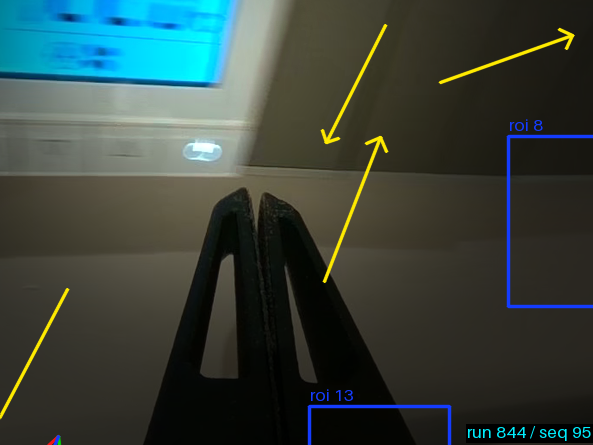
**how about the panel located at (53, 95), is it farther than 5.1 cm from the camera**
yes

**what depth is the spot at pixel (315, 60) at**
13.4 cm

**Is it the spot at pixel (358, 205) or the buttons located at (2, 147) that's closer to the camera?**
the buttons located at (2, 147)

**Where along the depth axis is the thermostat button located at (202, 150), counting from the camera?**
13.8 cm

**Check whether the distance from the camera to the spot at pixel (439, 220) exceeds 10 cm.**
yes

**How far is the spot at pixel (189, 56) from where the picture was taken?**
12.2 cm

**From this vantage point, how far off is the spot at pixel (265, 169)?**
15.0 cm

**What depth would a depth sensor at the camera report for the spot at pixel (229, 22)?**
12.0 cm

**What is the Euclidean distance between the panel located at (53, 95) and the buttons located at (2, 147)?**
1.8 cm

